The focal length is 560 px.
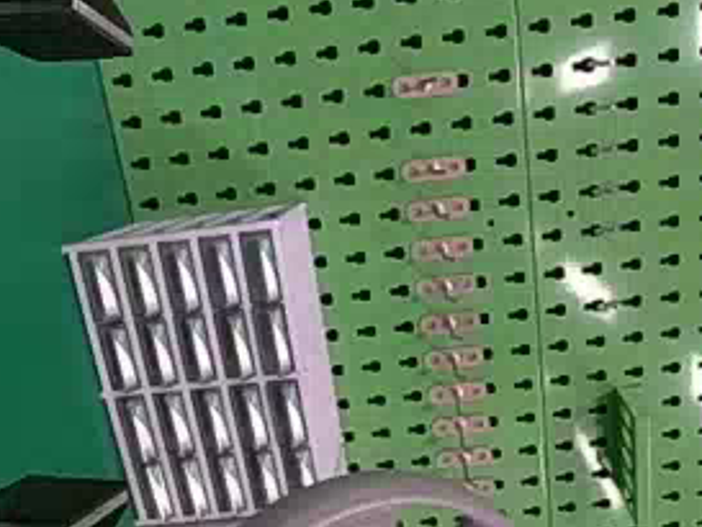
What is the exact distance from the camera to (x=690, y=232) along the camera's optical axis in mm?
658

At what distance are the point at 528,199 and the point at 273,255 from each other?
0.322 m

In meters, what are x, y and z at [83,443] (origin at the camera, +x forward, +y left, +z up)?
(0.589, 0.271, -0.184)

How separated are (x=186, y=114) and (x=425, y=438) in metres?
0.521

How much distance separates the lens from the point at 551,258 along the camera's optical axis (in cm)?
68.3

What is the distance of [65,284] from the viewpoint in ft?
1.903

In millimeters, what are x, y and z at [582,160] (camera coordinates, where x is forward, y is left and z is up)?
(651, -282, 125)

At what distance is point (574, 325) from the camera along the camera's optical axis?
70.0 cm

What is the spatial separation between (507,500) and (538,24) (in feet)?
2.083

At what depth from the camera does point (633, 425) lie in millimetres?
656

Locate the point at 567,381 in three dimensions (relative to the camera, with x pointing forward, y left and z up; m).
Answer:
(0.738, -0.298, -0.163)

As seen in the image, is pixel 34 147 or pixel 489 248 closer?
pixel 34 147

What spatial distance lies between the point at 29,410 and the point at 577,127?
0.647 metres

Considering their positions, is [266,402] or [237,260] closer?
[237,260]

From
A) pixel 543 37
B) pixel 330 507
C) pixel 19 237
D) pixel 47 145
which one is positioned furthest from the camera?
pixel 543 37

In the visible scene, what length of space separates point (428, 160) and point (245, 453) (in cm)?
39.6

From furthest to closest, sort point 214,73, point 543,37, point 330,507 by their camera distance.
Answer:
point 214,73 > point 543,37 > point 330,507

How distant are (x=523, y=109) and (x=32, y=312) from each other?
56.0 cm

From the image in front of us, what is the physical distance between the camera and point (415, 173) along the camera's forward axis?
0.680 meters

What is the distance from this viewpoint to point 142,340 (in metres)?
0.594

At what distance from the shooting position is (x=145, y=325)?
1.942 ft

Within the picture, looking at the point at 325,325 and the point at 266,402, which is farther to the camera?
the point at 325,325

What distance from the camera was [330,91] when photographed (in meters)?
0.663
